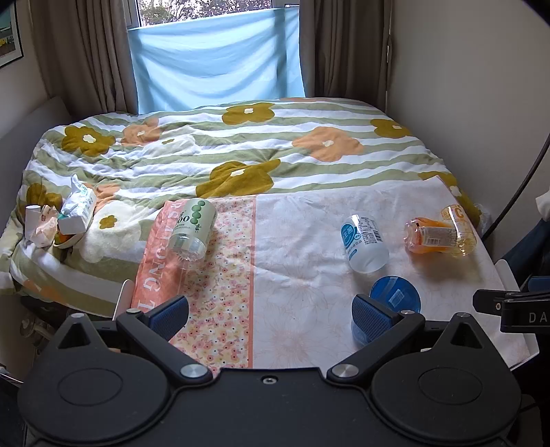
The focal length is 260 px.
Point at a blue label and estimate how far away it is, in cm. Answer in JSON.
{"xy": [364, 244], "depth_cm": 33.5}
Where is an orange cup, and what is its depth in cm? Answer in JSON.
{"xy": [430, 237], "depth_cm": 34.7}
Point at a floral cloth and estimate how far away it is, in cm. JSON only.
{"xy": [309, 275], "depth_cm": 37.5}
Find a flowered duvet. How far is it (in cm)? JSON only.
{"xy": [241, 144], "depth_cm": 99.3}
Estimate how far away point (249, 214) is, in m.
0.47
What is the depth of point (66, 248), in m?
0.67
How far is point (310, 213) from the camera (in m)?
0.46
